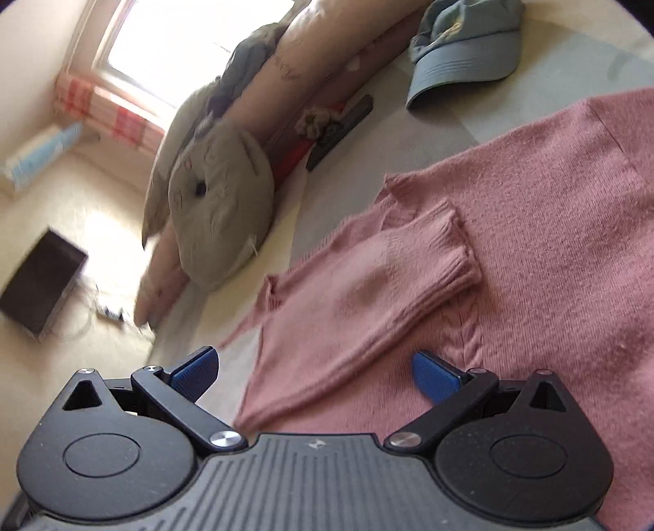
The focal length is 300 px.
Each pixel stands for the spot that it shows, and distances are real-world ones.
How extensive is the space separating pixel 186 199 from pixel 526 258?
661 millimetres

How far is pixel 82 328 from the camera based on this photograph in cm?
153.1

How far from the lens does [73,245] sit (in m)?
1.61

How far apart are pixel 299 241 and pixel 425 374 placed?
27.0 cm

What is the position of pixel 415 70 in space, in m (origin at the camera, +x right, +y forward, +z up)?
(0.113, 0.273, 0.240)

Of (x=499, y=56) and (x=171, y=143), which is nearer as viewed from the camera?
(x=499, y=56)

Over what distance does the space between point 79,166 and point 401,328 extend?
3045 millimetres

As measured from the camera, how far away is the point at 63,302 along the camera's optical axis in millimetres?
1464

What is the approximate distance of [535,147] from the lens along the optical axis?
130mm

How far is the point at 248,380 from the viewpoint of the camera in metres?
0.28

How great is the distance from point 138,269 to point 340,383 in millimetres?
2306

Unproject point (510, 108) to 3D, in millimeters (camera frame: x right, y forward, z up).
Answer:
(149, 171, 133)

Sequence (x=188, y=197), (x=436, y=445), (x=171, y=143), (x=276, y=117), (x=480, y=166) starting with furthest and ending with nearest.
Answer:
1. (x=171, y=143)
2. (x=188, y=197)
3. (x=276, y=117)
4. (x=480, y=166)
5. (x=436, y=445)

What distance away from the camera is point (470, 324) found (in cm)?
12.7

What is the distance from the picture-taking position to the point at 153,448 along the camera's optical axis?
0.165 feet

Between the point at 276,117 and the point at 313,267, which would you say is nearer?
the point at 313,267

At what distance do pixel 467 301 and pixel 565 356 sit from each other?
2.29 inches

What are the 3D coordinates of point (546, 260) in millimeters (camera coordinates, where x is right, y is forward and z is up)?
(101, 106, 9)

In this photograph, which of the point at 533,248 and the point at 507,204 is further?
the point at 507,204

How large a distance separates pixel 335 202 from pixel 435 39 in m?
0.25

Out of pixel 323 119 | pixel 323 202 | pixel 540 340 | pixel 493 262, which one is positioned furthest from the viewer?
pixel 323 119

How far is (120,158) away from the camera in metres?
2.24

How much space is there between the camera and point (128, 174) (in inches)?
89.92
